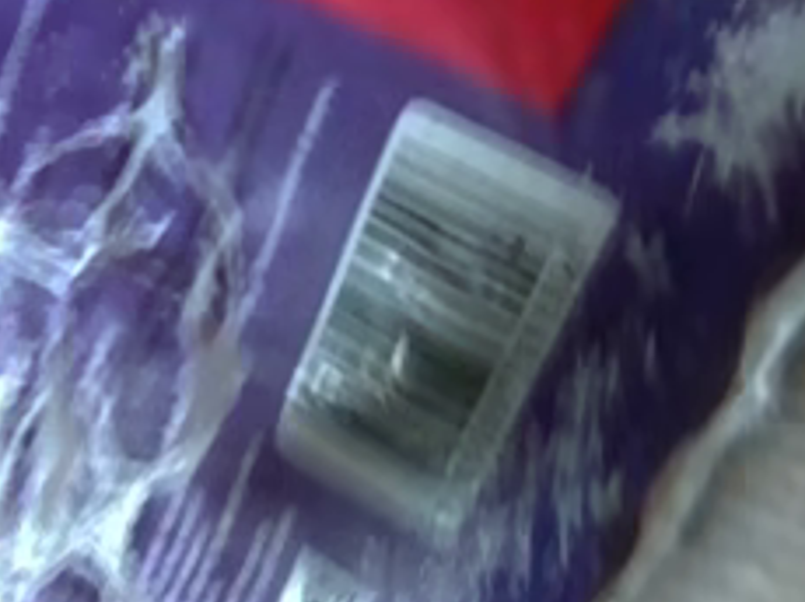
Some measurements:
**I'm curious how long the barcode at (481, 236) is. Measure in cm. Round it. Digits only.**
3

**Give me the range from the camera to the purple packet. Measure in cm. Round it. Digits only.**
9

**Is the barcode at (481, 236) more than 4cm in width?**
no

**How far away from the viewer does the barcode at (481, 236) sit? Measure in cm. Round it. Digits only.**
8

